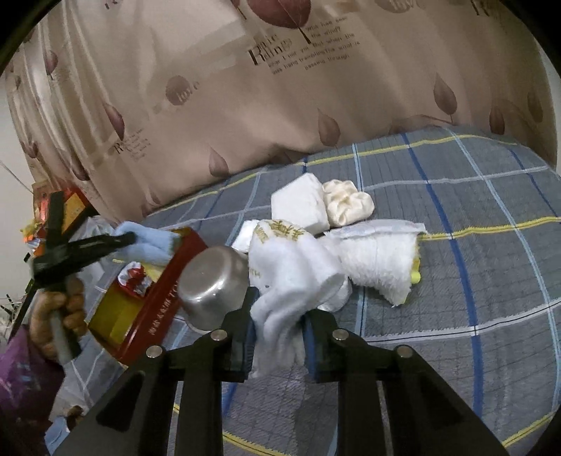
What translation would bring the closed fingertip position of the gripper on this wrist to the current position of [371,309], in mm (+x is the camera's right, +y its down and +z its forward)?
(79, 26, 40)

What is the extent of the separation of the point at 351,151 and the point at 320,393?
0.390m

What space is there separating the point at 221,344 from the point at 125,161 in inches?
30.21

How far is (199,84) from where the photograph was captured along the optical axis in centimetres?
36.2

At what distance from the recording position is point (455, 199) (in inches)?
8.11

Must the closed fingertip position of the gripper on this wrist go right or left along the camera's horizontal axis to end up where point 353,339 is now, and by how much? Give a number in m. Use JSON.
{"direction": "right", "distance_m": 0.028}

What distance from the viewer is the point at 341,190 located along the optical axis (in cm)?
26.2

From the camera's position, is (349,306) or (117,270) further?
(117,270)

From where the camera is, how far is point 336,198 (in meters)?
0.251

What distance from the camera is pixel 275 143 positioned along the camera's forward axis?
0.425 metres

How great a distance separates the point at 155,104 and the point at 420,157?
0.589m

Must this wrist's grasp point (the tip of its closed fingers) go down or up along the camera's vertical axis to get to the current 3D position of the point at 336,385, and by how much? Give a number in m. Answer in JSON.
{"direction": "down", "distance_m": 0.077}

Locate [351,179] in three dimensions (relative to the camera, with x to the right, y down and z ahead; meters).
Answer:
(0.115, -0.093, 0.323)

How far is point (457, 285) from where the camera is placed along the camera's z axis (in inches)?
5.59

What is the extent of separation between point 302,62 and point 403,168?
0.797 feet

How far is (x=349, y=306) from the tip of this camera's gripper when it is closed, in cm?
8.4

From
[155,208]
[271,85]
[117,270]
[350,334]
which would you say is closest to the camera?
[350,334]

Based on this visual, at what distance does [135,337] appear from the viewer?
0.658ft

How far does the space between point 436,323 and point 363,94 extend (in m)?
0.369

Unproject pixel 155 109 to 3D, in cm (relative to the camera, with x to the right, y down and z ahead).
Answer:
(-31.1, -32.4, 40.6)

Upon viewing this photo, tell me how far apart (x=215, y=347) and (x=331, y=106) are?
1.348 feet

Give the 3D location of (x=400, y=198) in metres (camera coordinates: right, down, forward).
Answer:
(0.159, -0.053, 0.249)

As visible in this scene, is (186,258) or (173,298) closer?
(173,298)

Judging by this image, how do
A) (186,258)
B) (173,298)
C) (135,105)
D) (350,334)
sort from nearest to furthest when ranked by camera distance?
(350,334) → (173,298) → (186,258) → (135,105)

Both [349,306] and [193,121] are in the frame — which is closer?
[349,306]

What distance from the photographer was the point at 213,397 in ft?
0.155

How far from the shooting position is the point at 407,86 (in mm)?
271
